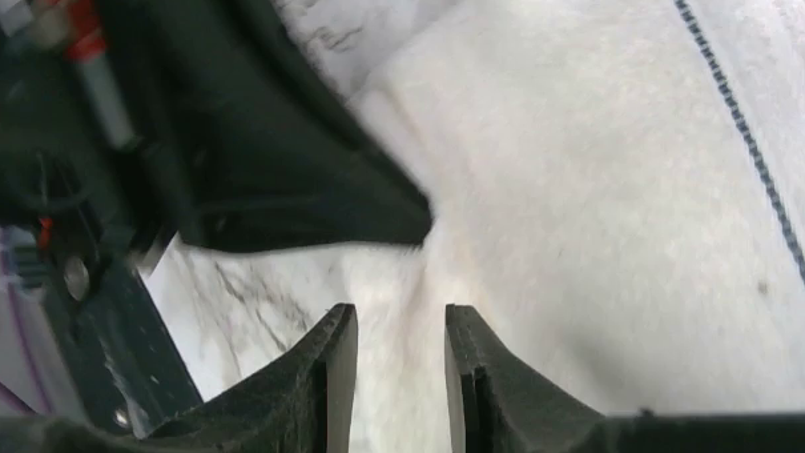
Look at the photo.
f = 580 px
How far away along the pointing direction is the plain white textured towel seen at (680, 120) from the gripper fingertips (cm)?
4.6cm.
is it lined up with the plain white textured towel within 3cm or not
No.
